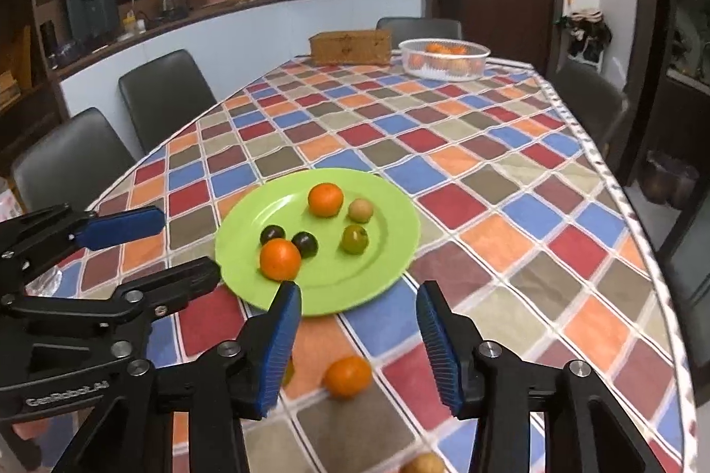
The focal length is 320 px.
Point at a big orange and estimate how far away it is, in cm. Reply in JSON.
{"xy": [280, 260], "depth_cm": 27.7}
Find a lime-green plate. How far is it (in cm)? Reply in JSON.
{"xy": [335, 281], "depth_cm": 29.1}
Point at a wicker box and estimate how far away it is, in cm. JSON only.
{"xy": [369, 46], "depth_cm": 89.1}
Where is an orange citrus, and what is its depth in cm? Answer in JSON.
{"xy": [347, 376], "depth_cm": 19.9}
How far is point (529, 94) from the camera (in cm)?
69.8
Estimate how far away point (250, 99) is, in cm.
75.1
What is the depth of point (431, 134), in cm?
52.4
